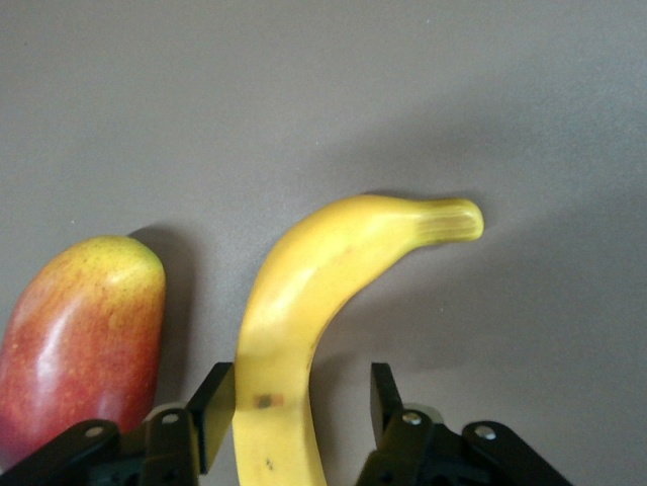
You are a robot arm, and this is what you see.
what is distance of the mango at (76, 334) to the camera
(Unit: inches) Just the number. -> 6.0
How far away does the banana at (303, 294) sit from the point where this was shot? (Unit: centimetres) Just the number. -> 14.9
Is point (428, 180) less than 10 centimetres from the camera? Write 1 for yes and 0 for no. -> 0
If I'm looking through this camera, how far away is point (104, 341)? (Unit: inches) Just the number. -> 6.2
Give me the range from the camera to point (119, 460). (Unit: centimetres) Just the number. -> 10.3
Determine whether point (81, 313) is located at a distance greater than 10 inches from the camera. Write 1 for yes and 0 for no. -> 0
